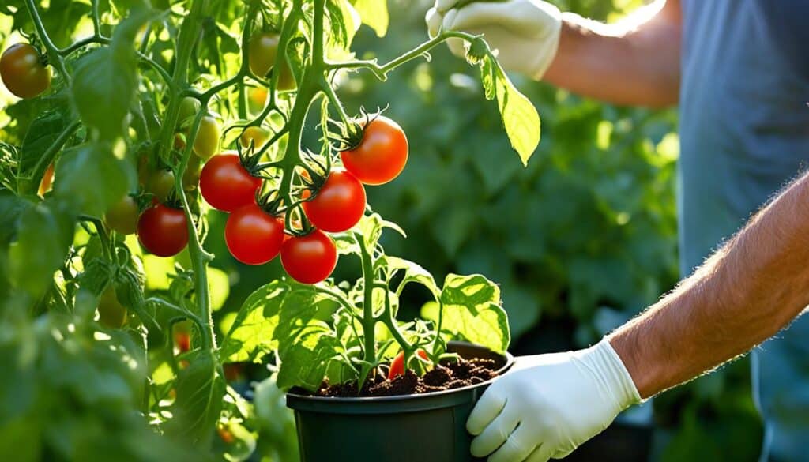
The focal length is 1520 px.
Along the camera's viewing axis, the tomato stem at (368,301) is 1.40 meters out.
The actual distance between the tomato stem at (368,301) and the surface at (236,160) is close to 0.20 meters.
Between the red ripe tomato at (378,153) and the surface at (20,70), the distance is 0.32 meters.
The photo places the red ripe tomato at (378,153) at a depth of 1.29 meters.
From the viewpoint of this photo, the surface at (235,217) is 1.28 meters away.
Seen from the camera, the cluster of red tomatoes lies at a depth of 1.27 meters.
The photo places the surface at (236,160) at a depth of 1.29 meters.
